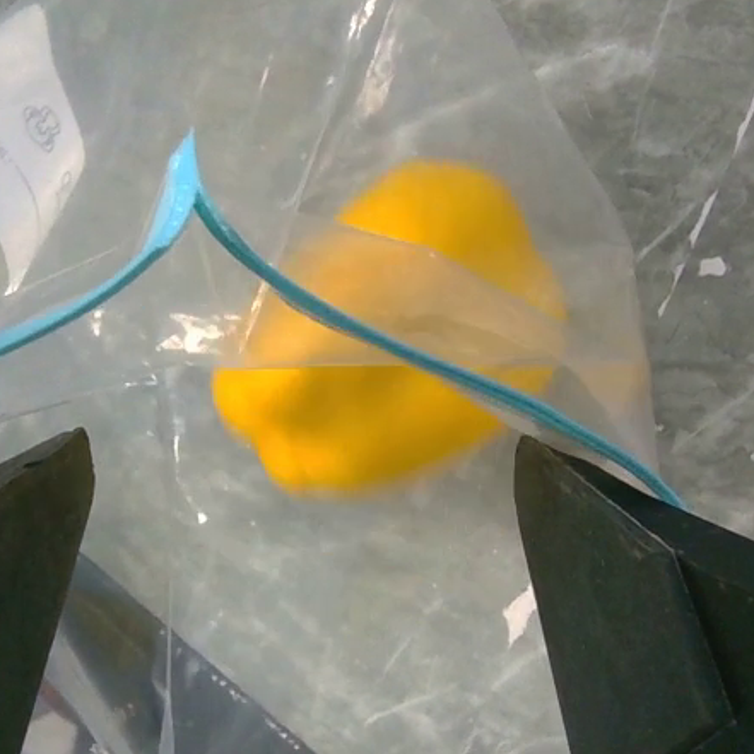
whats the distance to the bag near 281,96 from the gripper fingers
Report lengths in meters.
roughly 0.213 meters
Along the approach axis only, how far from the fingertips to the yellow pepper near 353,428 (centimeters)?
About 4.4 centimeters along the axis.
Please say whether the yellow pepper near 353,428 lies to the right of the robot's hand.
yes
